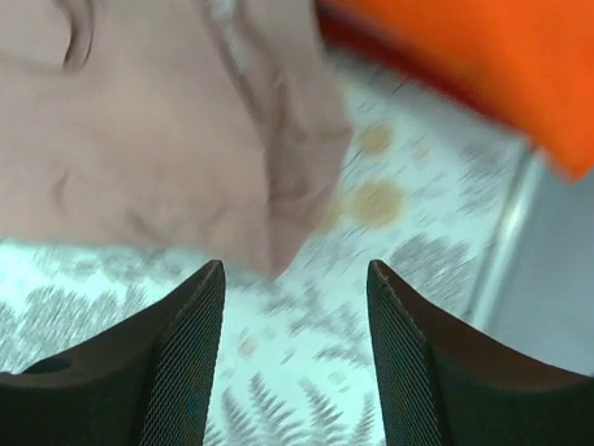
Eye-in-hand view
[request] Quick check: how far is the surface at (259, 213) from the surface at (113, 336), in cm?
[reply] Looks like 17.0 cm.
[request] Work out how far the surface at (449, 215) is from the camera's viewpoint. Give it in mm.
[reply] About 315 mm.
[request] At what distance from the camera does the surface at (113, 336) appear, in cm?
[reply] Somewhere near 9.1 cm.
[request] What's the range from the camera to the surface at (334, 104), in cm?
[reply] Depth: 25.2 cm.
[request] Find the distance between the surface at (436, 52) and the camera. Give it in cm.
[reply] Estimated at 20.4 cm.
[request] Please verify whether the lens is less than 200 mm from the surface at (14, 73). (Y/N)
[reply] N
